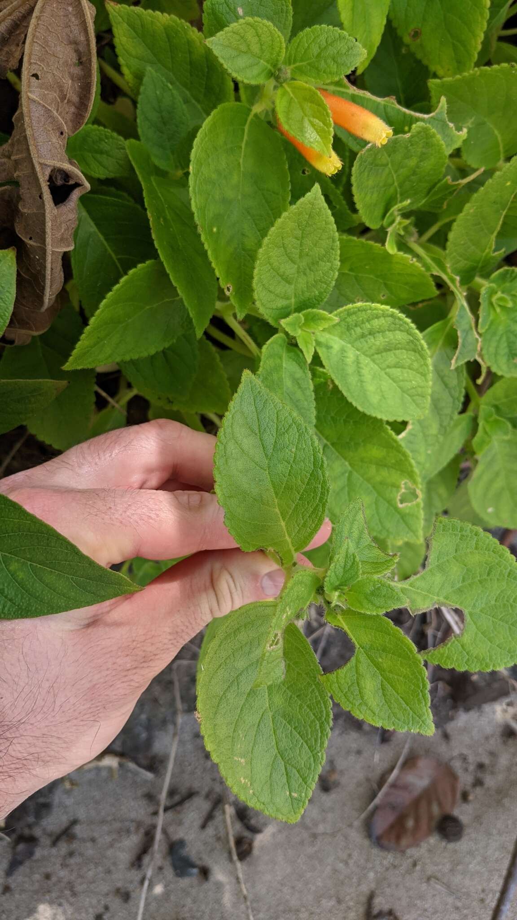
Side to side, the width of the green leaf near 264,716 is about 0.040 m.
Side to side, the width of the fuzzy green leaf near 236,193 is about 0.032 m.
Side to side, the width of the orange tubular flower near 357,120 is about 0.009 m.
A ruler laid along the green leaf near 264,716 would read about 0.068 m.
Taking its longest dimension, the fuzzy green leaf near 236,193 measures about 0.070 m.
The fuzzy green leaf near 236,193 and the green leaf near 264,716 sit about 0.170 m from each other.
